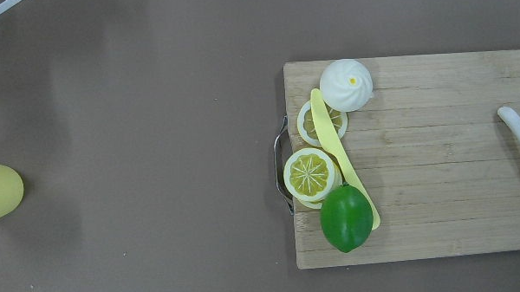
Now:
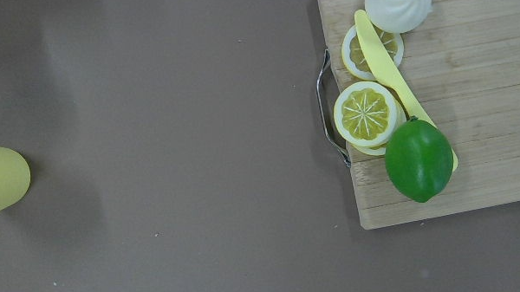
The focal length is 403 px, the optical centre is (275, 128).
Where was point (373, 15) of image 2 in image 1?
[325, 95]
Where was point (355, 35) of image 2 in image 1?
[309, 109]
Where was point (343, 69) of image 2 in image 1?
[297, 134]
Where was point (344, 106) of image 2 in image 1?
[293, 166]
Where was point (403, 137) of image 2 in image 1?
[334, 198]
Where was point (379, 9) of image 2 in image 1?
[329, 92]
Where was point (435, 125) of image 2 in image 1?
[364, 189]
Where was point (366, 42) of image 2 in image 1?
[317, 115]
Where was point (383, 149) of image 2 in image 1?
[320, 204]
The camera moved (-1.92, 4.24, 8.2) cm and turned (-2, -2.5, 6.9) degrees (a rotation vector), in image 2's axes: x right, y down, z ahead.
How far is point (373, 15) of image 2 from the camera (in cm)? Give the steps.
Same point in image 1: (325, 95)
Lens distortion: small
Corrected for the turn = (325, 95) rotated by (2, 2.5, -6.9) degrees = (338, 74)
Shift in y = 74 - 15 = 59 px
Pixels from centre = 74 - 128 = -54 px
Depth = (focal length × move down - pixels from centre × move ahead) / shift = (403 × 4.24 - (-54) × 8.2) / 59 = (1708.72 - (-442.8)) / 59 = 2151.52 / 59 = 36.5 cm
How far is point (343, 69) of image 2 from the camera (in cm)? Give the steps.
Same point in image 1: (297, 134)
Lens distortion: small
Corrected for the turn = (297, 134) rotated by (2, 2.5, -6.9) degrees = (314, 116)
Shift in y = 116 - 69 = 47 px
Pixels from centre = 116 - 128 = -12 px
Depth = (focal length × move down - pixels from centre × move ahead) / shift = (403 × 4.24 - (-12) × 8.2) / 47 = (1708.72 - (-98.4)) / 47 = 1807.12 / 47 = 38.4 cm
